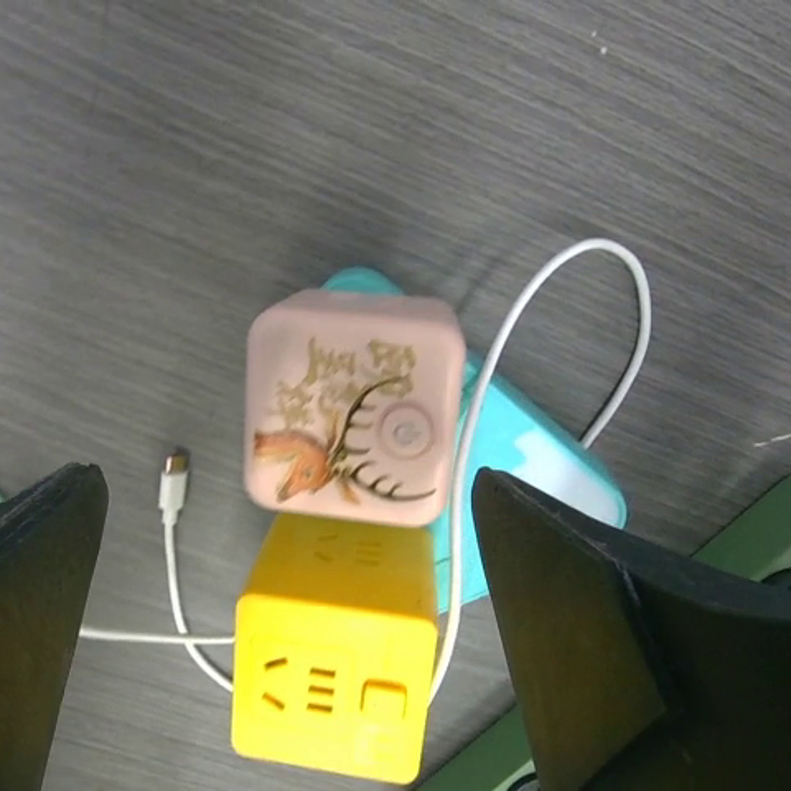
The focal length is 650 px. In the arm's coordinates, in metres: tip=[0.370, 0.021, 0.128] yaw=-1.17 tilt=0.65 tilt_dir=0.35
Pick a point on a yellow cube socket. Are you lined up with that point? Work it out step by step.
Yellow cube socket: pixel (336, 610)
Where the gripper would land if it went straight down: (286, 446)
Error right in the picture: about 0.014 m
Error up in the picture: about -0.048 m
Picture right, in the arm's axes = (cos(yaw), sin(yaw)) = (cos(-1.17), sin(-1.17)) = (0.390, -0.921)
Picture up, in the arm's axes = (-sin(yaw), cos(yaw)) = (0.921, 0.390)
Move = error right * picture right + error up * picture up = 0.014 * (0.390, -0.921) + (-0.048) * (0.921, 0.390) = (-0.039, -0.032) m
Target = tip + move = (0.370, 0.021) + (-0.039, -0.032) = (0.331, -0.011) m
Length of the move = sqrt((-0.039)^2 + (-0.032)^2) = 0.050 m
Lined up (within 0.02 m)? 0.050 >= 0.02, so no
